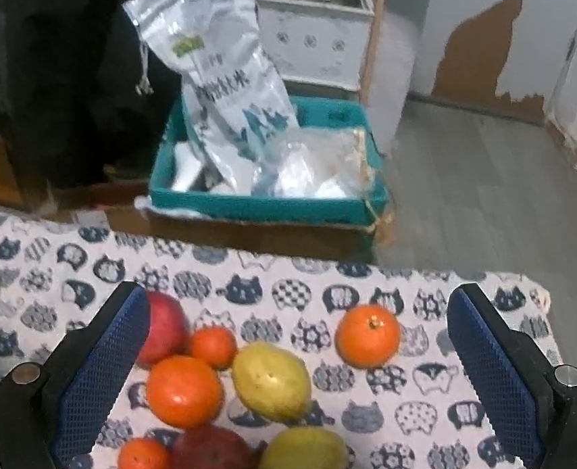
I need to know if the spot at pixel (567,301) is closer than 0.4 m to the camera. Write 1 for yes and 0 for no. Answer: 0
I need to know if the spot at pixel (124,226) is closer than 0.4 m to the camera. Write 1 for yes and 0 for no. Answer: 0
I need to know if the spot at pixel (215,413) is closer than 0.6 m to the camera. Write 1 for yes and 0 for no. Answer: 1
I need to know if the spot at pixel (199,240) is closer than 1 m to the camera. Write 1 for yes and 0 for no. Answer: 1
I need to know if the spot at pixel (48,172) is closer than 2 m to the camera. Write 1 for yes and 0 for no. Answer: 1
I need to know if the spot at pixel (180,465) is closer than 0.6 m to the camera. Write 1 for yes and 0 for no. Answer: 1
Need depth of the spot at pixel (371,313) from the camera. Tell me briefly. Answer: Close to 0.390 m.
